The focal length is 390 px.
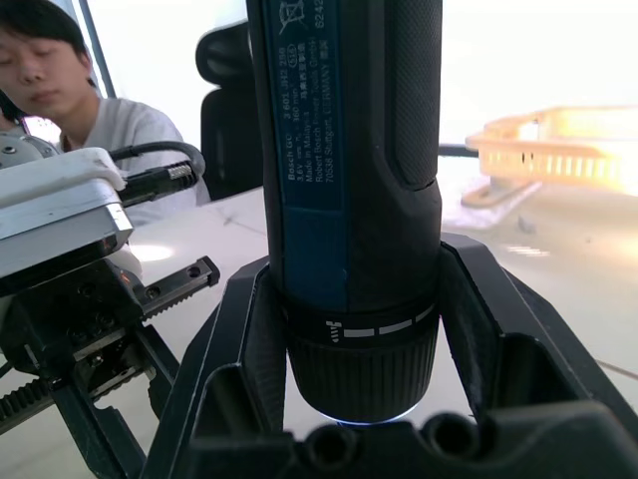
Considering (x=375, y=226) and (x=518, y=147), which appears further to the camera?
(x=518, y=147)

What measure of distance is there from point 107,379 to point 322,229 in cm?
14.7

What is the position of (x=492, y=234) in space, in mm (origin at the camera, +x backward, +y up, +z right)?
(-452, 4, 201)

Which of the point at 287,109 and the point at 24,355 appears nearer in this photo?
the point at 287,109

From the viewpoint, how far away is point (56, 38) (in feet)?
2.631

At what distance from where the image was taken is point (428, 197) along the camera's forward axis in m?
0.073

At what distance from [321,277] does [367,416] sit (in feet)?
0.127

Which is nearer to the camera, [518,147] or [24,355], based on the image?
[24,355]

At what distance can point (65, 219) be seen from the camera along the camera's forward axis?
0.100m

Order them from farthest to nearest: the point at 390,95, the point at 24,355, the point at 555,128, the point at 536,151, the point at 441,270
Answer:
the point at 555,128, the point at 536,151, the point at 24,355, the point at 441,270, the point at 390,95

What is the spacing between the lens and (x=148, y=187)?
12.8 cm

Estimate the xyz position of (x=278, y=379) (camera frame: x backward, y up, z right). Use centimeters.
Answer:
(-7.8, -2.8, -0.8)

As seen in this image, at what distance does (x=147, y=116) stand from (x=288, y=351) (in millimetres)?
920

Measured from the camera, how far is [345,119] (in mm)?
62

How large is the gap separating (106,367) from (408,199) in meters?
0.155

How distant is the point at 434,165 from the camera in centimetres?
7.2

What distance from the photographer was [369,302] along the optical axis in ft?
0.248

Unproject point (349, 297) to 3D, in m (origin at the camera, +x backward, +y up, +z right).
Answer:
(-0.075, -0.012, 0.006)

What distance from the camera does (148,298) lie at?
166 mm

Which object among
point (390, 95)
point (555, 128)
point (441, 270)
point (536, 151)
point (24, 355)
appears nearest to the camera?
point (390, 95)

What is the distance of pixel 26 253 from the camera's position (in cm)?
9.5

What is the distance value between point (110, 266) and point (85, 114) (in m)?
0.897
